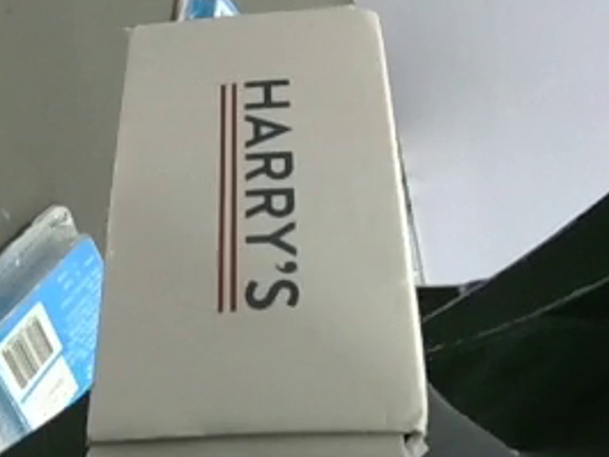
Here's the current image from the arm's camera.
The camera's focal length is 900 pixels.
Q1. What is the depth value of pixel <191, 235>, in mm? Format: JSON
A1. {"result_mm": 97}

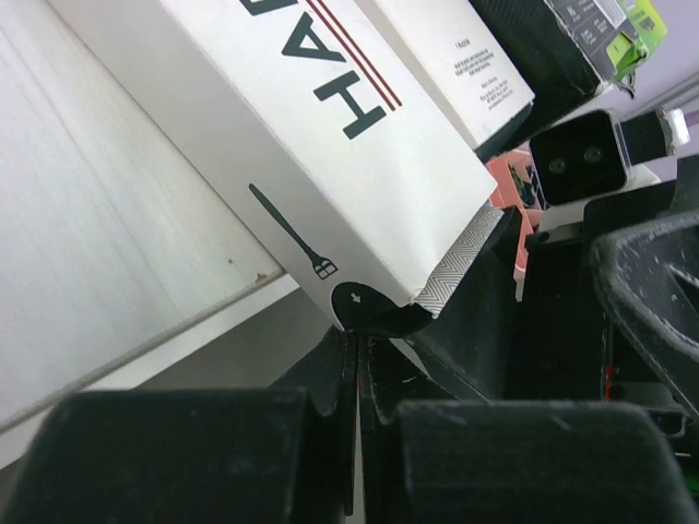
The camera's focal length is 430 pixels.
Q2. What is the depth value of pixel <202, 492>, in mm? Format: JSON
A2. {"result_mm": 29}

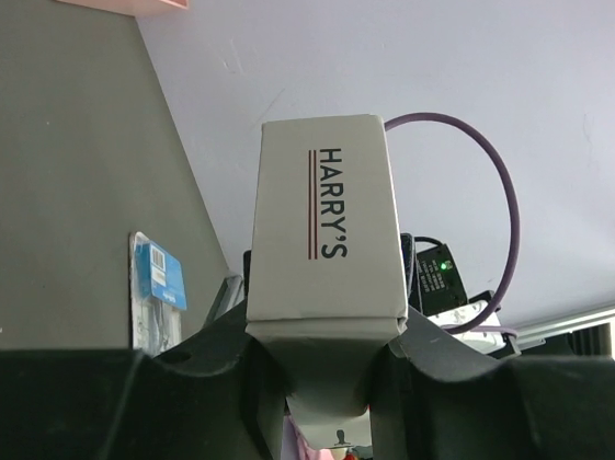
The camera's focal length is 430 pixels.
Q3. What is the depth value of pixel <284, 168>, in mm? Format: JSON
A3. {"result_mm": 107}

